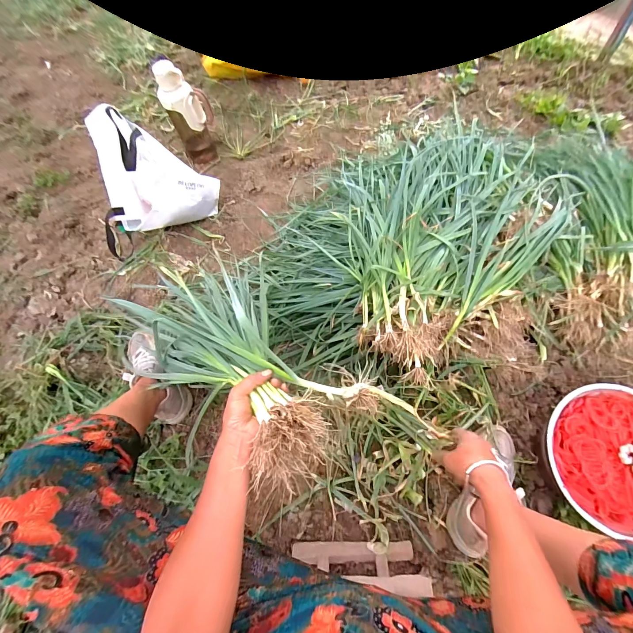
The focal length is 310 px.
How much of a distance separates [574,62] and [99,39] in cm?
220.6

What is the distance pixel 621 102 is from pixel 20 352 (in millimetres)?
2267

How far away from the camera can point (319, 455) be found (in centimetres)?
69.0

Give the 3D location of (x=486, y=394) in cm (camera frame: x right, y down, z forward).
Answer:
(38.5, 17.8, 69.5)

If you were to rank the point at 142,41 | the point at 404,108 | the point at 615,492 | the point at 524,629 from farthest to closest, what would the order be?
the point at 142,41
the point at 404,108
the point at 615,492
the point at 524,629

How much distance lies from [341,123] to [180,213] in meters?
0.717

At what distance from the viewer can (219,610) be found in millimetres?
317

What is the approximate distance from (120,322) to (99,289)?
130mm

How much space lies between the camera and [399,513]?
2.116ft

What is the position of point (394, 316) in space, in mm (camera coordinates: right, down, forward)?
(156, 0, 613)

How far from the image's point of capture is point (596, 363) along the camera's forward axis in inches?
29.44

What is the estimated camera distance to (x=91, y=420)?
18.51 inches

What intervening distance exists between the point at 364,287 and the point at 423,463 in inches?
16.13

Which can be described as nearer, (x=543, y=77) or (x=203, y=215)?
(x=203, y=215)

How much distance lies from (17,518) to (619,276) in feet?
3.658

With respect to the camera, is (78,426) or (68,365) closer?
(78,426)

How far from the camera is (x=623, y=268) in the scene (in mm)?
719

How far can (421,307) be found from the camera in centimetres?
60.1

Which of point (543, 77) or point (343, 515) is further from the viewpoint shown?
point (543, 77)

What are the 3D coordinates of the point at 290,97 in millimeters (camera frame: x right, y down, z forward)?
(-110, -932, 1306)

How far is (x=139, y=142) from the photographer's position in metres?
0.772

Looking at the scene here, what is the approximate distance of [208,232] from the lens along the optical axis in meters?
0.988

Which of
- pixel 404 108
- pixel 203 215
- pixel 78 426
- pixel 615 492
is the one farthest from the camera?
pixel 404 108
